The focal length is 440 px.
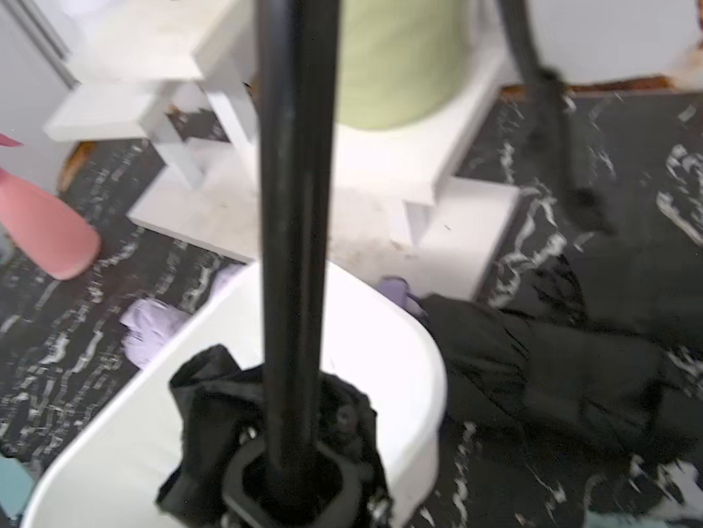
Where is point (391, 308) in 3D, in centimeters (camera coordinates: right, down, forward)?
(2.1, 2.4, 24.5)

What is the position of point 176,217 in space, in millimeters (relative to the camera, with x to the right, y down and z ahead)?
(-231, -56, 565)

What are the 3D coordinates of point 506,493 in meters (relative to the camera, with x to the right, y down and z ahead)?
(0.105, 0.148, 0.301)

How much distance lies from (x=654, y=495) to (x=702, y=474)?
0.100 ft

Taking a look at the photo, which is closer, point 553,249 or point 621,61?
point 553,249

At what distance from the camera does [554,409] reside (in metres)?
0.281

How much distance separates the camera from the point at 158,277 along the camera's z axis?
52.8 centimetres

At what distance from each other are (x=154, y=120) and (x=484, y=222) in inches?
12.89

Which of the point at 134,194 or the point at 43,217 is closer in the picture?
the point at 43,217

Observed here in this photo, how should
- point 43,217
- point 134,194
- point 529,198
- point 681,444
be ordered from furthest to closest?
point 134,194, point 43,217, point 529,198, point 681,444

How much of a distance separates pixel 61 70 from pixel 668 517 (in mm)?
967

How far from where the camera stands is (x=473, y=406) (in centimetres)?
30.4

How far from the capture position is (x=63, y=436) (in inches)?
16.76

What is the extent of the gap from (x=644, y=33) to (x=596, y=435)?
1.251 ft

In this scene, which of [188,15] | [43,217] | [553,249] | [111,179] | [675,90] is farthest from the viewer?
[111,179]

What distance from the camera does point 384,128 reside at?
29.5cm

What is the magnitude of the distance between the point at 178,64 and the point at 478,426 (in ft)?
1.039

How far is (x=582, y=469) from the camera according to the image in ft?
0.985

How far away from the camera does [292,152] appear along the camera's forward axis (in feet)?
0.170

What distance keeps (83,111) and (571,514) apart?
554 mm

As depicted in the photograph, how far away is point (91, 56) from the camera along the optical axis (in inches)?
13.45

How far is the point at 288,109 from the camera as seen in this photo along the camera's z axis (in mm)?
50

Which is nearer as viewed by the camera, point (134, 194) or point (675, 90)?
point (675, 90)
